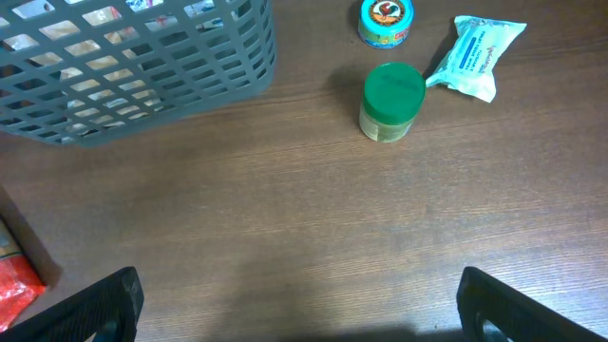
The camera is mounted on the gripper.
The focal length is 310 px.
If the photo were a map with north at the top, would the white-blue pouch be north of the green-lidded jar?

yes

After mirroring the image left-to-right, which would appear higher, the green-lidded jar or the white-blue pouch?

the white-blue pouch

